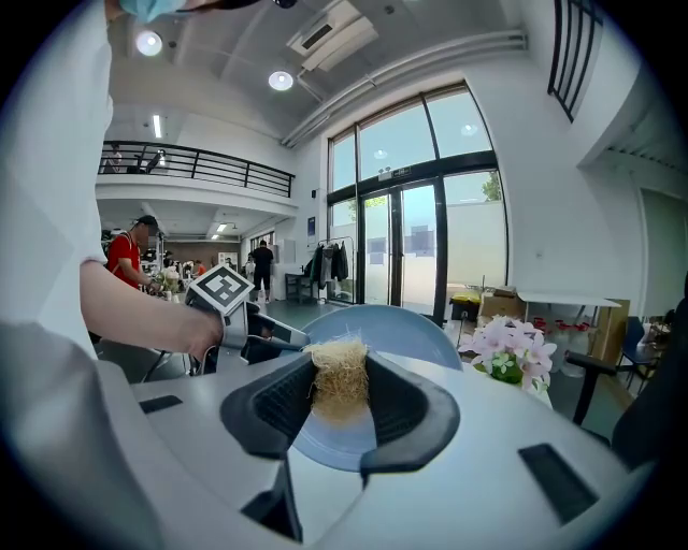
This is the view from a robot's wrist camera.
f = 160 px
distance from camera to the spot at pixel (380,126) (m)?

Roughly 2.762m.

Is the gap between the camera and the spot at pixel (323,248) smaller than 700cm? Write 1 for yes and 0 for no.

1

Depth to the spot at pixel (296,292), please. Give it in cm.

416.2cm, roughly.

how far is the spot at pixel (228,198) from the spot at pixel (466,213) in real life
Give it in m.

Approximately 4.591m.

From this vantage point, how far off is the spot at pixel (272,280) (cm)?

I'd say 433.1cm.

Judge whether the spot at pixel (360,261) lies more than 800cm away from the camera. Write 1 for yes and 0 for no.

0

